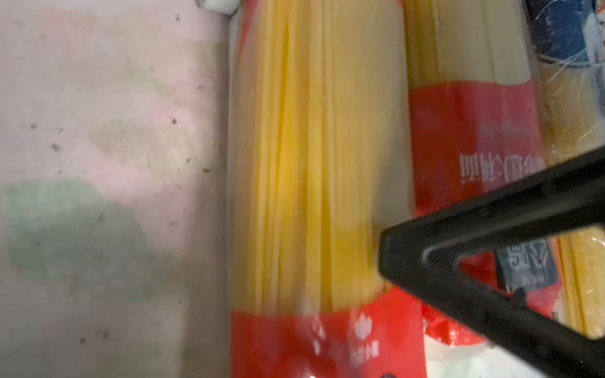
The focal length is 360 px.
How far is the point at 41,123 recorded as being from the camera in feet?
0.321

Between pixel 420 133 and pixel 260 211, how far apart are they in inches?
3.19

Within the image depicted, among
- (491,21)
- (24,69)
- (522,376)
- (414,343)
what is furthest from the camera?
(522,376)

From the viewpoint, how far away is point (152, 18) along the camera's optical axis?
120 mm

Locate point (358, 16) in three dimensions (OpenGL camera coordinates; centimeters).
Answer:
(1.7, 5.2, -12.4)

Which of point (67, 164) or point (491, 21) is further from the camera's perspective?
point (491, 21)

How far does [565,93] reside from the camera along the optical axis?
0.670 ft

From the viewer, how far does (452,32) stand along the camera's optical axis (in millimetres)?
157

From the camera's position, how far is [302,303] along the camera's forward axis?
99 millimetres

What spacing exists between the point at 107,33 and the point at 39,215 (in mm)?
58

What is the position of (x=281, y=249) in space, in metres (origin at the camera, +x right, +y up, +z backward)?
(-0.007, -0.016, -0.101)

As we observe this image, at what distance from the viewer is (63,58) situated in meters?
0.103

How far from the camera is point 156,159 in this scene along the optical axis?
115 mm

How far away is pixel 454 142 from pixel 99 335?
14.0cm

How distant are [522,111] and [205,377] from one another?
160 mm

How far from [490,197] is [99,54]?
0.399 feet

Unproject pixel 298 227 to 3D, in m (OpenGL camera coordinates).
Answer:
(-0.002, -0.011, -0.102)

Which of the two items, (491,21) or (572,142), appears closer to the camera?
(491,21)

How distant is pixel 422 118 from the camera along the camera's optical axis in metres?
0.153

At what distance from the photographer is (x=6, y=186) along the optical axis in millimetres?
91

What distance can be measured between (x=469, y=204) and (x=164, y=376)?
101mm

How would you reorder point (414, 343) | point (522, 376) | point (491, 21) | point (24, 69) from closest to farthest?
point (24, 69)
point (414, 343)
point (491, 21)
point (522, 376)

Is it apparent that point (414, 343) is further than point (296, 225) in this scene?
Yes
